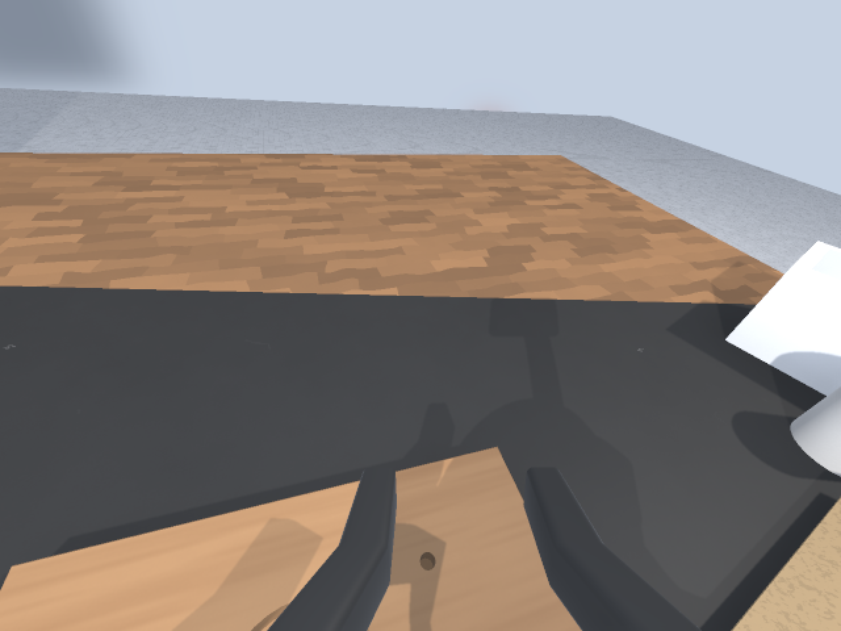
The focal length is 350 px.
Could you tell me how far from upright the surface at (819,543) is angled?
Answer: 55 deg
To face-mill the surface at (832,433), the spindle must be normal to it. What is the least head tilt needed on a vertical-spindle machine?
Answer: 90 deg
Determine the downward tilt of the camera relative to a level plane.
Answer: 40 deg
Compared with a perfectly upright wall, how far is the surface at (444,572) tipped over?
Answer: 90 deg
